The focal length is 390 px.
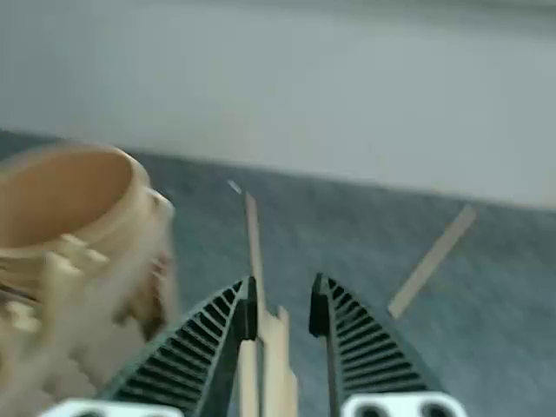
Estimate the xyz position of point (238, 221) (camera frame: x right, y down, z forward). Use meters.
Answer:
(-0.056, 0.014, 0.444)

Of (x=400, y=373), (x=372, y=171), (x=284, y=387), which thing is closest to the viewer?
(x=400, y=373)

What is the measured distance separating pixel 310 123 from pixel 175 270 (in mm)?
220

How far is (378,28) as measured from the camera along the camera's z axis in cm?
37.2

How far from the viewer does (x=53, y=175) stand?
0.209 metres

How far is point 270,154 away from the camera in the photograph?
490mm

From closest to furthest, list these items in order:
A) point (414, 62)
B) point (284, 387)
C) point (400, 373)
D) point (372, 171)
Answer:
point (400, 373)
point (284, 387)
point (414, 62)
point (372, 171)

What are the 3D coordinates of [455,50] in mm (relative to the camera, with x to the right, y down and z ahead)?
(160, -151, 375)

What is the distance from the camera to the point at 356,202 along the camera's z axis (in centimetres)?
47.6

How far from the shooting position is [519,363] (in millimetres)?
322

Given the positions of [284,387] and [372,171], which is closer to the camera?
[284,387]

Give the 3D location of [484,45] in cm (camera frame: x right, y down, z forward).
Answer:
(18.4, -15.3, 36.7)

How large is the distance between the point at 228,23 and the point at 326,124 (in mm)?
147

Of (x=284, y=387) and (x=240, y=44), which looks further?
(x=240, y=44)

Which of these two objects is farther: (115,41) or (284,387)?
(115,41)

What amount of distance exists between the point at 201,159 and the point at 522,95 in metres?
0.383

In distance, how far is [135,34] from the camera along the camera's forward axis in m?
0.419

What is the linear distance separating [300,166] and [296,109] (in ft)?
0.257

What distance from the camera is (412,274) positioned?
390 millimetres

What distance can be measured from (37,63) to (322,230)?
387 millimetres

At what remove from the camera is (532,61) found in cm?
36.9

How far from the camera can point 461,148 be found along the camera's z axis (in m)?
0.443

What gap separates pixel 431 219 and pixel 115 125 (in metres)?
0.406
